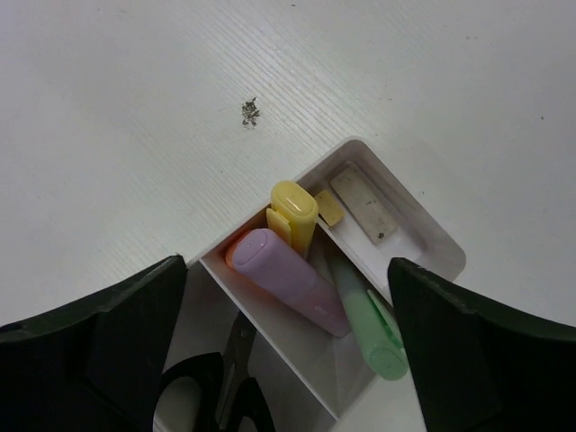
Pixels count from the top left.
The gap between the jaw tips and the purple highlighter near <292, 279> is about two centimetres.
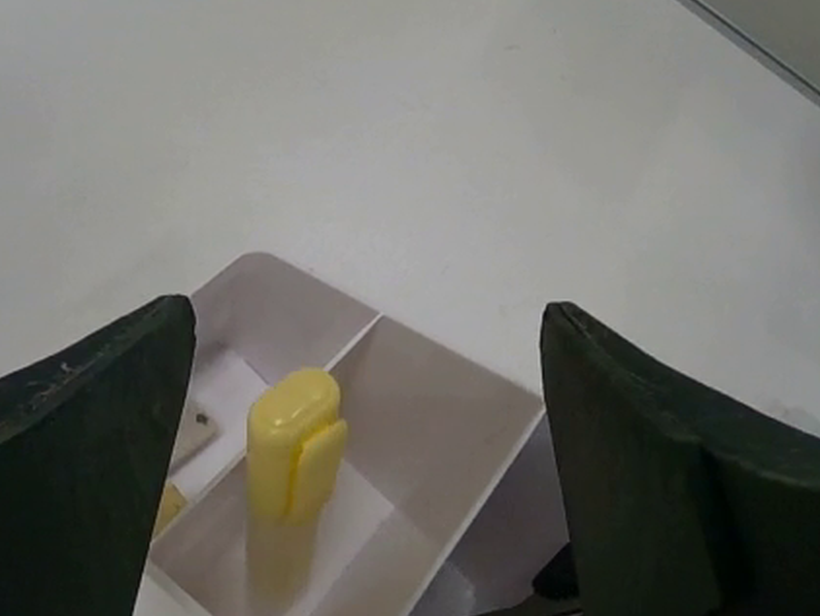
The gap between the jaw tips and the tray near <447, 358> is about seven centimetres.
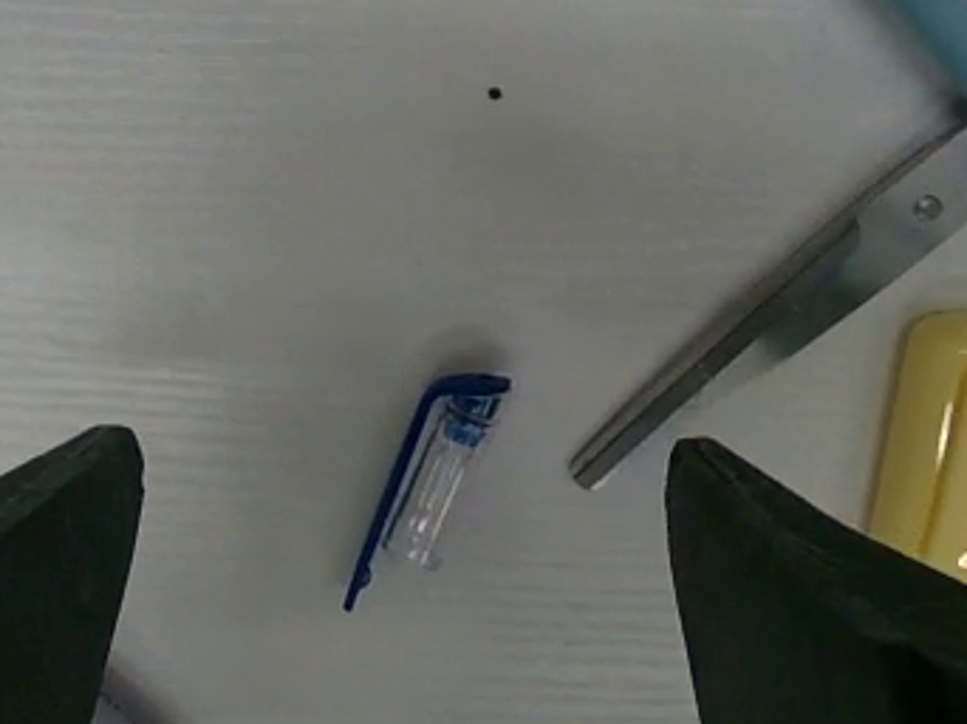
The gap between the jaw tips and the small blue pen cap near <434, 476> is about four centimetres.
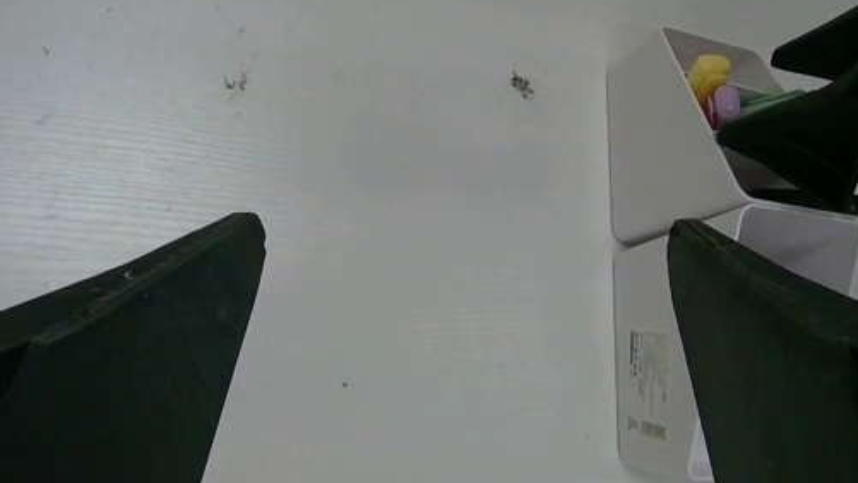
The gap between the jaw tips and the tray near <656, 160> is about thirty-two centimetres.
